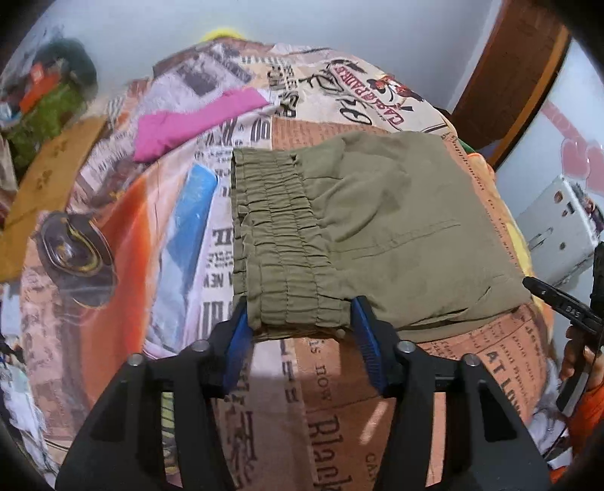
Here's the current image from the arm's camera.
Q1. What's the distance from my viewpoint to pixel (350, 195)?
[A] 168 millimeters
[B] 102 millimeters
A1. A

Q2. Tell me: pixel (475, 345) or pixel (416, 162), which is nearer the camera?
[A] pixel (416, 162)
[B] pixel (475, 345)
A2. B

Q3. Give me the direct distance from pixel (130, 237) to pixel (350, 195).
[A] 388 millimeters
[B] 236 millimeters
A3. B

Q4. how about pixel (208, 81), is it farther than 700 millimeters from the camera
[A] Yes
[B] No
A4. B

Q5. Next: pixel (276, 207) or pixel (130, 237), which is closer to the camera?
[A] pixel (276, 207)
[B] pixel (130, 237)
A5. A

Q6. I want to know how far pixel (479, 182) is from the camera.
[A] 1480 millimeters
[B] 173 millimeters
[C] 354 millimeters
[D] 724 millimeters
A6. C

